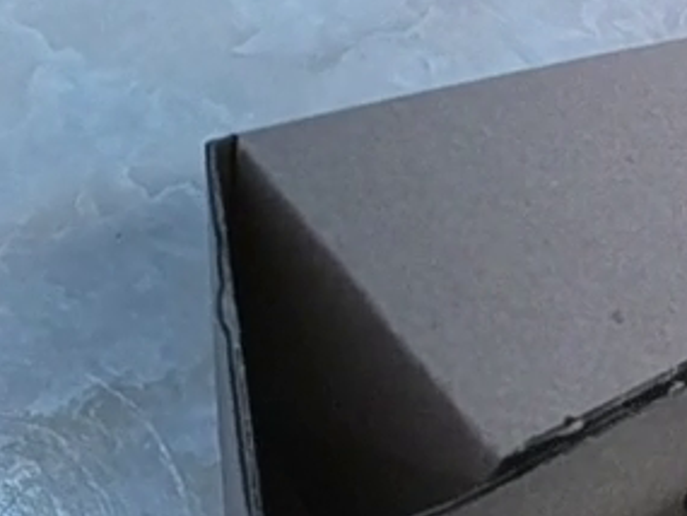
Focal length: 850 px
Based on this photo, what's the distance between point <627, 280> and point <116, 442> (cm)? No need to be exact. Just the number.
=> 13
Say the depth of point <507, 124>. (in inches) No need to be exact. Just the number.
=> 5
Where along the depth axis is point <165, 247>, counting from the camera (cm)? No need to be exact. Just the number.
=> 21
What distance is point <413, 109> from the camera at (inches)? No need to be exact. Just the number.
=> 5
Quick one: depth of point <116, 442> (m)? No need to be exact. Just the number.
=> 0.18
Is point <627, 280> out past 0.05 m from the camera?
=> yes
